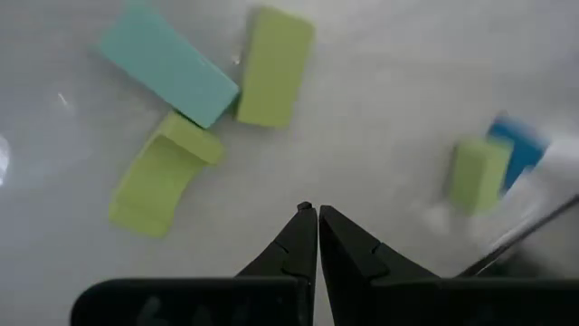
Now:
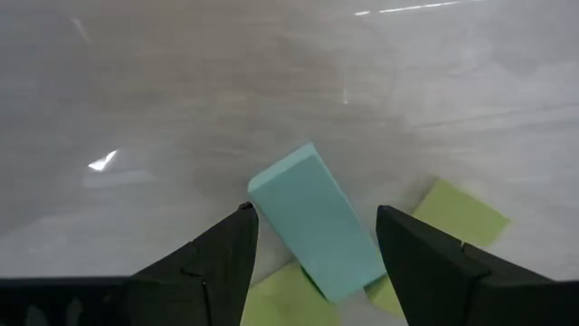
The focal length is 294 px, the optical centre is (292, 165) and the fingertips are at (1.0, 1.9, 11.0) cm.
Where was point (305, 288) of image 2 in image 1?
[186, 126]
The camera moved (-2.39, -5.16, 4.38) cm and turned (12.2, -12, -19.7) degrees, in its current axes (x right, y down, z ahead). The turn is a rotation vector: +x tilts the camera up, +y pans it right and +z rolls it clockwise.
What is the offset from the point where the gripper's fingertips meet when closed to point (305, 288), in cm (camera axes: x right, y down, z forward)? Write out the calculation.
Match in image 1: (186, 126)
Lens distortion: small
Without the rotation = (186, 126) rotated by (-12.2, 12, 19.7) degrees = (259, 167)
Shift in y = 167 − 288 = -121 px
Pixels from centre = 167 − 165 = 2 px
Depth = (focal length × move down − pixels from centre × move ahead) / shift = (294 × (-5.16) − 2 × 4.38) / (-121) = (-1517.04 − 8.76) / (-121) = -1525.8 / (-121) = 12.6 cm
Right of the camera = (x − centre x) × depth / focal length = (305 − 292) × 12.6 / 294 = 0.6 cm
Down from the camera = (y − centre y) × depth / focal length = (288 − 165) × 12.6 / 294 = 5.3 cm
Offset = (right, down, depth) − fingertips = (0.6, 5.3, 12.6) − (1.0, 1.9, 11.0) = (-0.4, 3.4, 1.6) cm
Between the fingers? no
